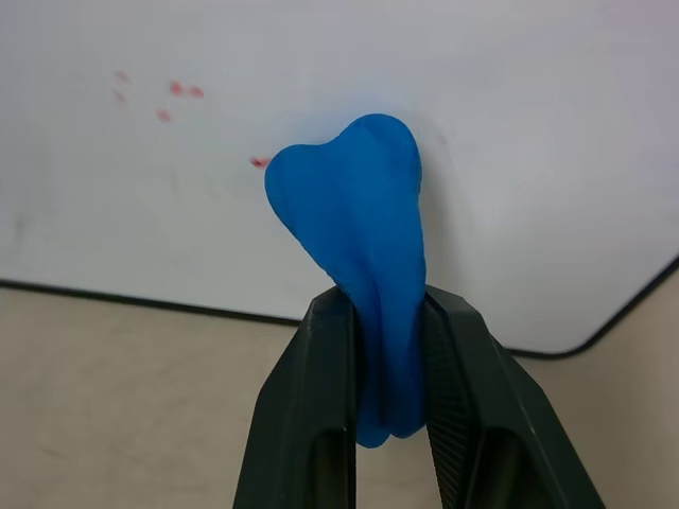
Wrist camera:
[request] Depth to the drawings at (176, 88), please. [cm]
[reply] Approx. 9.3 centimetres.
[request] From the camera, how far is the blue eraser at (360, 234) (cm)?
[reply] Approx. 8.7 centimetres.
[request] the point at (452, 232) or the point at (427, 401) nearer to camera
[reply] The point at (427, 401).
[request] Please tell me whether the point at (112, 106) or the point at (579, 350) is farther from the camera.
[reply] The point at (579, 350).
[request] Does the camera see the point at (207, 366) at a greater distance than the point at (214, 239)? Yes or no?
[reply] Yes.
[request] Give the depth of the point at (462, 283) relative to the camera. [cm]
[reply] Approx. 13.5 centimetres.
